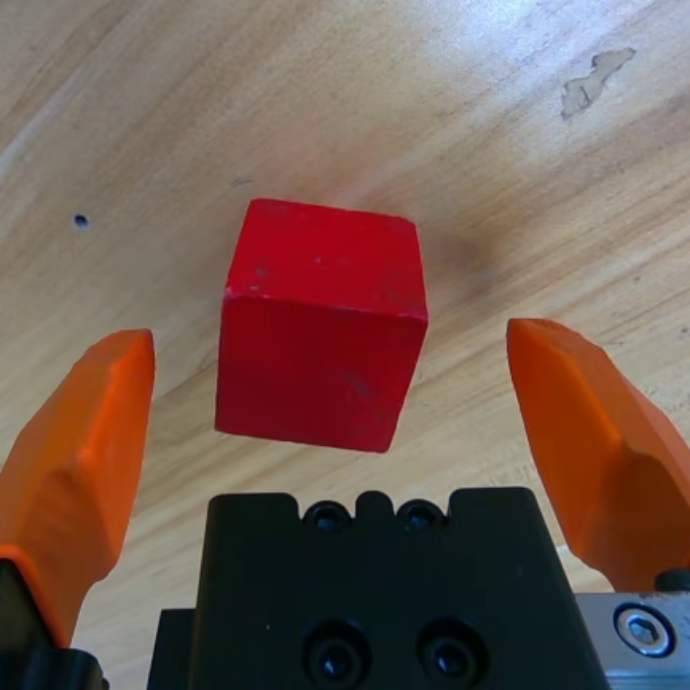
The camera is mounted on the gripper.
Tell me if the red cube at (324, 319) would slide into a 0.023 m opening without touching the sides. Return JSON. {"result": false}
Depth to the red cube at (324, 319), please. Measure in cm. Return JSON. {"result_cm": 12.0}
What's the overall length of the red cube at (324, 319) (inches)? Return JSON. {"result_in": 2.1}
